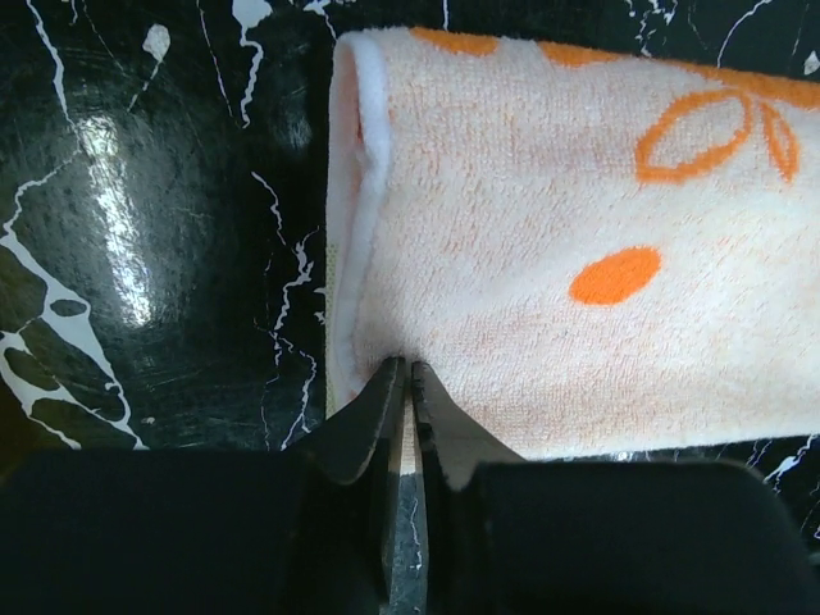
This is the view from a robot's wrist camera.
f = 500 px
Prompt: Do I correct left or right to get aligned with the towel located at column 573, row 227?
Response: right

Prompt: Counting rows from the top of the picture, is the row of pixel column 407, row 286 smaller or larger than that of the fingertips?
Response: smaller

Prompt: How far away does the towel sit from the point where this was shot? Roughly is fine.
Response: approx. 14 centimetres

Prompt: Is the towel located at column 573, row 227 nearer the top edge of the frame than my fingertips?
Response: yes

